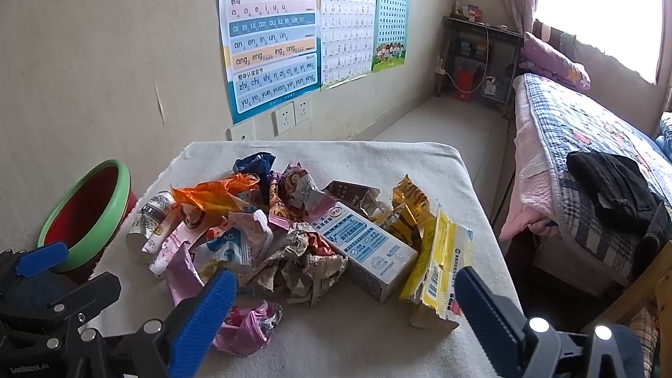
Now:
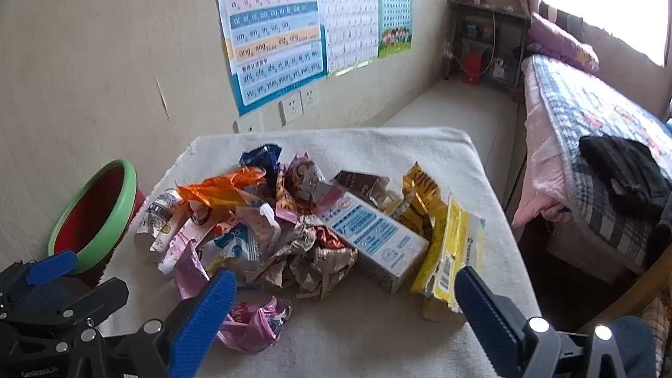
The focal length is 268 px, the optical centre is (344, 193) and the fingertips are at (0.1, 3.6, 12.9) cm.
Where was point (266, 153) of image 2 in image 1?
[260, 160]
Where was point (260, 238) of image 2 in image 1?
[253, 243]
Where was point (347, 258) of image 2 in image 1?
[338, 265]
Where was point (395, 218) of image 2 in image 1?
[385, 228]
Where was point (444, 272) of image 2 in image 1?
[432, 281]
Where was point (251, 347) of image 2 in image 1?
[241, 350]
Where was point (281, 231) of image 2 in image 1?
[274, 237]
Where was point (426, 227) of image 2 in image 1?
[415, 238]
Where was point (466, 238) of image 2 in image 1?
[453, 249]
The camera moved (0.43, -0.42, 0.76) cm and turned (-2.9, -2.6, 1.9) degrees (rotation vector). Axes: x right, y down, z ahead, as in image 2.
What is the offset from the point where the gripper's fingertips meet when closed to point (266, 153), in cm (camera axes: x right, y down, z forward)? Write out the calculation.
Match in image 1: (260, 160)
Lens distortion: small
Without the rotation = (260, 160) rotated by (2.9, 2.6, -1.9) degrees = (271, 149)
Disparity in x = 271 - 266 = 5 px, too small to triangulate
Depth ~ 33.8 cm
Right of the camera ~ -10.2 cm
Down from the camera ~ -5.3 cm
From the fingertips = (right, down, depth) - fingertips = (-10.2, -5.3, 33.8) - (0.1, 3.6, 12.9) = (-10.3, -8.9, 20.9) cm
Between the fingers? no
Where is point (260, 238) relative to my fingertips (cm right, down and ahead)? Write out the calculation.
Match in image 1: (253, 243)
Lens distortion: small
Without the rotation = (253, 243) rotated by (2.9, 2.6, -1.9) degrees = (268, 231)
Disparity in x = 268 - 260 = 8 px, too small to triangulate
Depth ~ 24.6 cm
Right of the camera ~ -8.1 cm
Down from the camera ~ 4.4 cm
From the fingertips = (right, down, depth) - fingertips = (-8.1, 4.4, 24.6) - (0.1, 3.6, 12.9) = (-8.2, 0.8, 11.7) cm
Between the fingers? no
